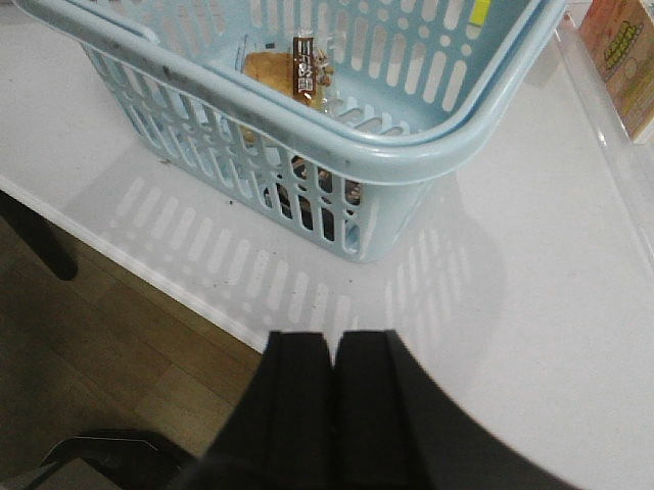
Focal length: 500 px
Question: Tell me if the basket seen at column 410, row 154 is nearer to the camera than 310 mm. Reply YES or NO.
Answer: YES

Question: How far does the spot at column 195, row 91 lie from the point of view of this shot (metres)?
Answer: 0.258 m

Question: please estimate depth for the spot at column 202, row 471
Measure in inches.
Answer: 2.8 in

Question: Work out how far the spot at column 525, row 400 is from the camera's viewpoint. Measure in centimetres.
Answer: 36.1 cm

